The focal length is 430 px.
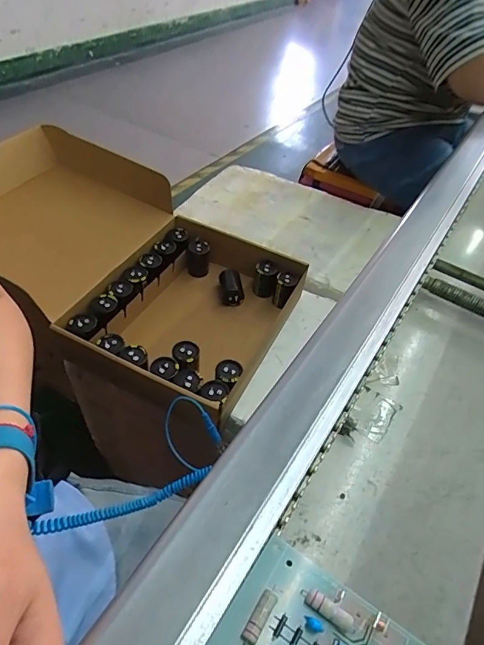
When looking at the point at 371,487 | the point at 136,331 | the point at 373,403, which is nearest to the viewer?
the point at 371,487

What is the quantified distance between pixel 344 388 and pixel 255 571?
134 mm

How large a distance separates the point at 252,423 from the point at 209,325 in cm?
38.4

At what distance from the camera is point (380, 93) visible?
101.4 cm

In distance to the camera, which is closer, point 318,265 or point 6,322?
point 6,322

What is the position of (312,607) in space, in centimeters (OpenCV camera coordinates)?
(3.6, 14.6, 22.0)

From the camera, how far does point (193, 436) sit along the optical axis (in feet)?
1.761

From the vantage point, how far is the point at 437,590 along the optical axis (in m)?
0.327

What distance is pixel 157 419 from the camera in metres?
0.674

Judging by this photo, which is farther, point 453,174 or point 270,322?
point 270,322

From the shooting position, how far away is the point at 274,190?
0.956 metres

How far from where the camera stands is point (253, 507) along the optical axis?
0.242 m

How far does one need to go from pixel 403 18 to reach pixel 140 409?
0.948 metres

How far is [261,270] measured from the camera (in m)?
0.684

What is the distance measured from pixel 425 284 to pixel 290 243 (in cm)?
34.0

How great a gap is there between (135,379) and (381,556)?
32.7cm

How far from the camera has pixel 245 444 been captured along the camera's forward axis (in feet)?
0.880

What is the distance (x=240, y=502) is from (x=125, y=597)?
2.84 inches

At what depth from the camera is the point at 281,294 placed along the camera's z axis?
0.676 m

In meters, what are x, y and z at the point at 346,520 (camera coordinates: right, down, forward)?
(0.085, 0.163, 0.353)

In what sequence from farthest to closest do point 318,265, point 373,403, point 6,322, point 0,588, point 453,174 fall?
point 318,265
point 453,174
point 373,403
point 6,322
point 0,588

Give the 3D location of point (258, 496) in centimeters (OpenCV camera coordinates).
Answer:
(0.9, 10.0, 24.6)
